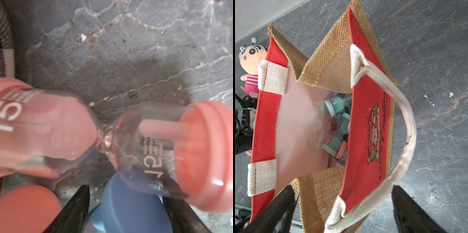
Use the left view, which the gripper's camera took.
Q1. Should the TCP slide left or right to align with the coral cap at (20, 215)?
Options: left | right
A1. left

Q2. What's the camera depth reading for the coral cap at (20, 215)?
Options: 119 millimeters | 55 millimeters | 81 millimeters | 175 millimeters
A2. 81 millimeters

